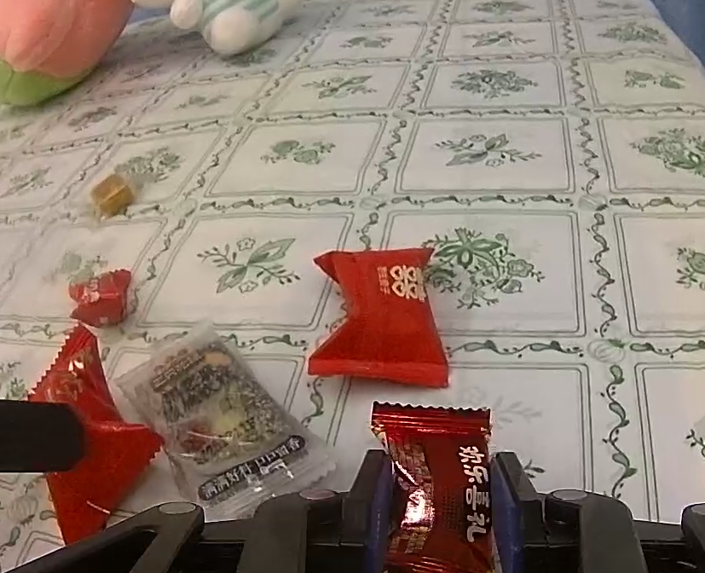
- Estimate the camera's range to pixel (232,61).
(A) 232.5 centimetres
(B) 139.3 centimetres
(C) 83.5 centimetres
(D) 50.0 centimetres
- D
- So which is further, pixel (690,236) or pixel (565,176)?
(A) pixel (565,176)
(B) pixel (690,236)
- A
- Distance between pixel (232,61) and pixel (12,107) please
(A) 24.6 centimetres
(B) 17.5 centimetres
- A
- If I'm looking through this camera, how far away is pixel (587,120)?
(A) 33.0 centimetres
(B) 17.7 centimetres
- A
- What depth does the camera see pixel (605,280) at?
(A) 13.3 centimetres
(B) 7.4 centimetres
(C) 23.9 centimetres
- C
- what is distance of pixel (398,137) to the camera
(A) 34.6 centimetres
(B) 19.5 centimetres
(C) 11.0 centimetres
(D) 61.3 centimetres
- A
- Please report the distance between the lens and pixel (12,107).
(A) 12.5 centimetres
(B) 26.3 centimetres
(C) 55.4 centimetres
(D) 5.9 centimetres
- C
